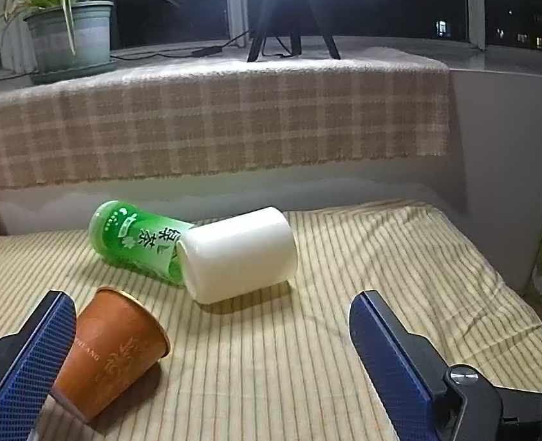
[INFO] the surface at (285,412) depth (from camera) (centimeters): 25
[INFO] the surface at (496,294) camera depth (centimeters): 35
[INFO] lens-to-surface at (178,133) distance (centimeters): 47
[INFO] depth reading for the surface at (22,260) (centimeters): 42
[INFO] the surface at (301,56) depth from viewpoint (centimeters): 56
[INFO] the surface at (486,51) observed depth (centimeters): 123
[INFO] depth reading for the surface at (282,61) (centimeters): 50
